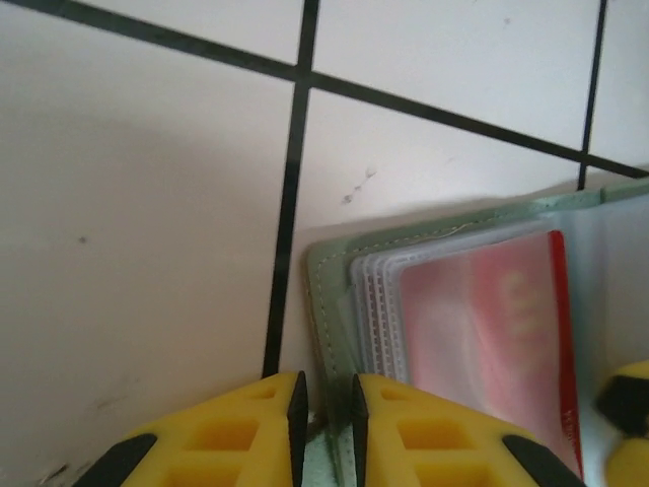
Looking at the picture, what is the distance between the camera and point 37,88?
2.78 inches

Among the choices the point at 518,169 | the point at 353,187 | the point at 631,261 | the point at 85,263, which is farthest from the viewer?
the point at 631,261

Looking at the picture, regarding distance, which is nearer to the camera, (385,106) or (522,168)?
(385,106)

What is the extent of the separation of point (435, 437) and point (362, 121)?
7.0 cm

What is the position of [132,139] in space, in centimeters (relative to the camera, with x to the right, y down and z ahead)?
(-3.7, -2.1, 7.7)

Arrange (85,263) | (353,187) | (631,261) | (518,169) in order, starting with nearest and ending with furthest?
(85,263) → (353,187) → (518,169) → (631,261)

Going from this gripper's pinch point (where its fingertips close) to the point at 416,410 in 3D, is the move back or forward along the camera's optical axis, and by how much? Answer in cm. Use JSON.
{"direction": "back", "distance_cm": 2.2}

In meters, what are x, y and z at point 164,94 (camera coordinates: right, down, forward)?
(-0.031, -0.030, 0.079)

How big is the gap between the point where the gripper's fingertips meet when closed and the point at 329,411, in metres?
0.005

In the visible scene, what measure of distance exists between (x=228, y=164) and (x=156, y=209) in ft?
0.057

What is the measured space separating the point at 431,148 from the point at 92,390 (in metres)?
0.095

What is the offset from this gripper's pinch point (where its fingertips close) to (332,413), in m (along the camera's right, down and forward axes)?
(0.001, 0.005, 0.000)

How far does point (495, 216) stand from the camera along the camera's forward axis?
11.5cm

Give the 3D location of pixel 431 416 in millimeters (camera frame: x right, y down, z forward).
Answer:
(19, 30, 70)

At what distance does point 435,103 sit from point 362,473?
0.089 metres

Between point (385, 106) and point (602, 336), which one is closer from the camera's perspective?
point (385, 106)

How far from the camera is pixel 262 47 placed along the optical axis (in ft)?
0.283

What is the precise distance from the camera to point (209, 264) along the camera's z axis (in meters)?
0.084

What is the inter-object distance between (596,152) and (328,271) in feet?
0.347

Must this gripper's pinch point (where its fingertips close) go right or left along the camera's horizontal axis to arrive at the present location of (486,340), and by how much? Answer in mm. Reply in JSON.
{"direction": "right", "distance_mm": 39}

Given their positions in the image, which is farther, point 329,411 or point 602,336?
point 602,336

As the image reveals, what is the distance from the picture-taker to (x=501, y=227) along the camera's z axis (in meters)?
0.108

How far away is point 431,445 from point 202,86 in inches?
3.23

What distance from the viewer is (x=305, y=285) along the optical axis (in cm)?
9.3

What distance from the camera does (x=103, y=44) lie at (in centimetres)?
7.4

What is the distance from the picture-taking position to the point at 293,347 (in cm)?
9.3

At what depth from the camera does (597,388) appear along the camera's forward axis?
0.405 ft
